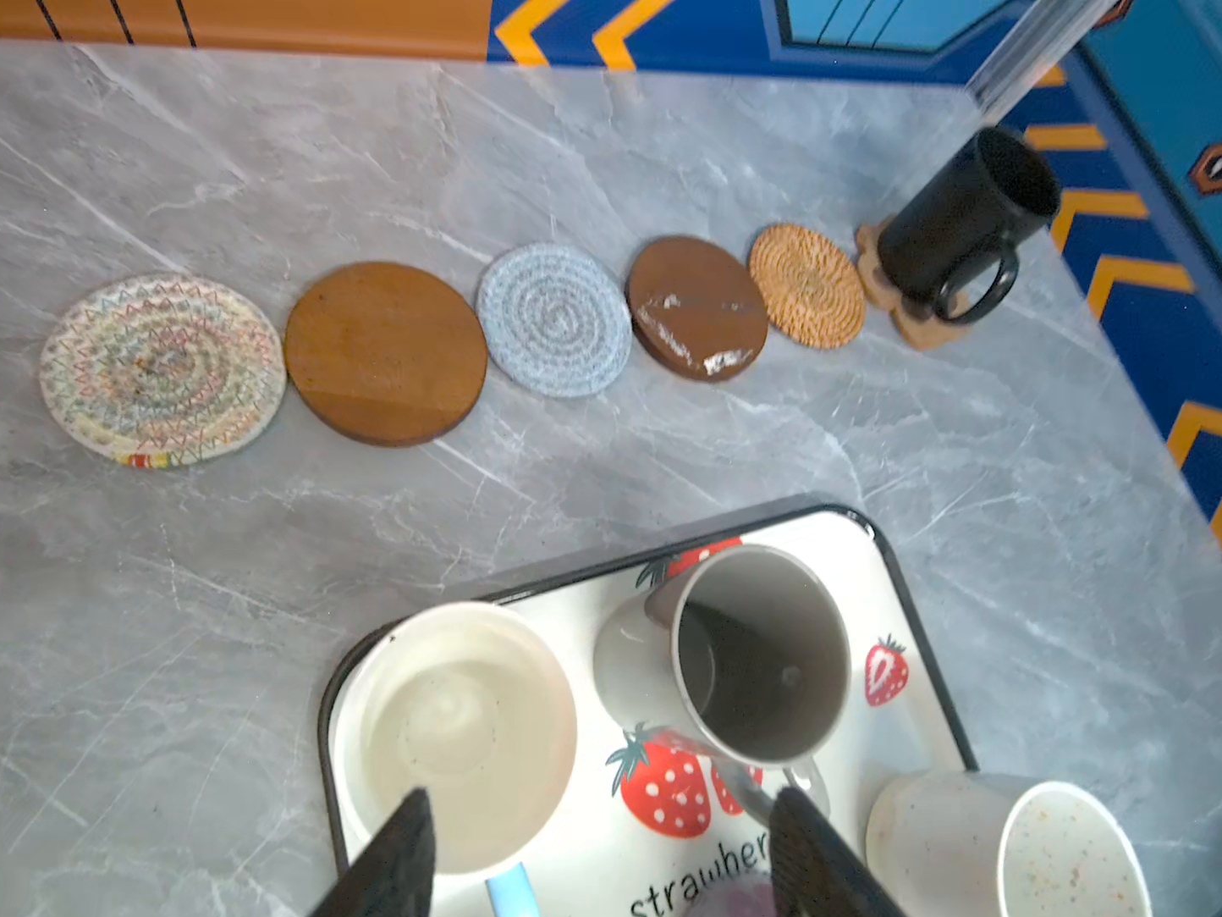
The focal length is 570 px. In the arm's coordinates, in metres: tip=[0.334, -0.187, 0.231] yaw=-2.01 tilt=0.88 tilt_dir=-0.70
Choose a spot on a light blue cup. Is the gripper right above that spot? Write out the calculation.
Light blue cup: pixel (454, 710)
Spot straight below the gripper: (475, 769)
Error right in the picture ≈ -0.011 m
Error up in the picture ≈ 0.024 m
Picture right, in the arm's axes = (cos(yaw), sin(yaw)) = (cos(-2.01), sin(-2.01)) = (-0.425, -0.905)
Picture up, in the arm's axes = (-sin(yaw), cos(yaw)) = (0.905, -0.425)
Move = error right × picture right + error up × picture up = -0.011 × (-0.425, -0.905) + 0.024 × (0.905, -0.425) = (0.026, 0.000) m
Goal = tip + move = (0.334, -0.187) + (0.026, 0.000) = (0.360, -0.187) m
Distance to move = √(0.026² + 0.000²) = 0.026 m
Lined up (within 0.02 m)? 0.026 ≥ 0.02, so no
